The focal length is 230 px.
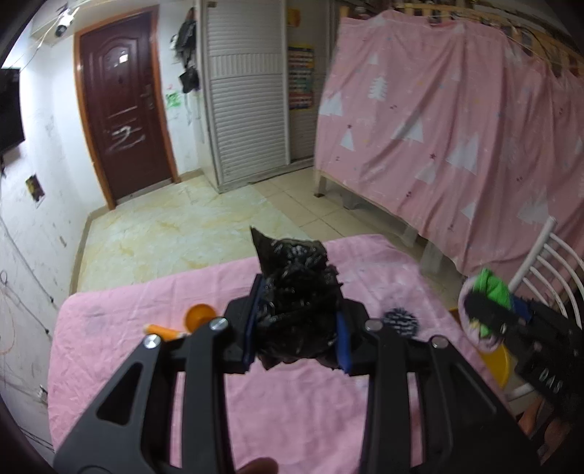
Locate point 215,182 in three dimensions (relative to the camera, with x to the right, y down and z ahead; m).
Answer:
(-0.735, -0.441, 1.946)

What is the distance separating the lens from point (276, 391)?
0.18 meters

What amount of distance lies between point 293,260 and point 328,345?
4.1 cm

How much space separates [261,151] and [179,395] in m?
2.08

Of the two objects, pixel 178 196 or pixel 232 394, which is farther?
pixel 178 196

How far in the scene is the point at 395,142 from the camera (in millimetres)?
1159

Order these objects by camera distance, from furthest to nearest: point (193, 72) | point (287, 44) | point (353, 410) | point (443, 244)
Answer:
1. point (287, 44)
2. point (193, 72)
3. point (443, 244)
4. point (353, 410)

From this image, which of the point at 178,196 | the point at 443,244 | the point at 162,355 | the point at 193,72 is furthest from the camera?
the point at 178,196

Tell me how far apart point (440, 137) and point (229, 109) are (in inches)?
61.05

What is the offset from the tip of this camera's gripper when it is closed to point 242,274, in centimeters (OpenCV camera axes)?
(-6.9, 2.3, 16.0)

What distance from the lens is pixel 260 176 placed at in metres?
2.13

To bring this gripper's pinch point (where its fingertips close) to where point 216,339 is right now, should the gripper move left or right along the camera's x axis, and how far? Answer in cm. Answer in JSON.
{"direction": "left", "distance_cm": 2.8}

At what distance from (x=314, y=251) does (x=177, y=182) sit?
253.4 centimetres

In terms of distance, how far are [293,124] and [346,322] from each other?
227.9 centimetres

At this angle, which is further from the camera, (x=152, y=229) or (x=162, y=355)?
(x=152, y=229)

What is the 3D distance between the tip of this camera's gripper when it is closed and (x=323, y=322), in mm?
44

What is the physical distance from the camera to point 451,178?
37.51 inches

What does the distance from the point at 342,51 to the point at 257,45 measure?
0.73m

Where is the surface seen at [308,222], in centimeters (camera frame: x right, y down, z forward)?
(9.7, -5.5, 163.4)

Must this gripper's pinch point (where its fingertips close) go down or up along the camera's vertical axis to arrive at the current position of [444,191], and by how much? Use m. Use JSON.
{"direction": "up", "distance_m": 0.243}

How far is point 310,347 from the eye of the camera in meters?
0.09

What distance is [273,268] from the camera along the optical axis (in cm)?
10.1

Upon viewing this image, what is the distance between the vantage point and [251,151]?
6.371ft

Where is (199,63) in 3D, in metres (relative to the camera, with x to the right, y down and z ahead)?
(-0.726, -1.260, 1.236)

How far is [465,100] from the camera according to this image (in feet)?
2.49

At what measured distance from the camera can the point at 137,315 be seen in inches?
8.96
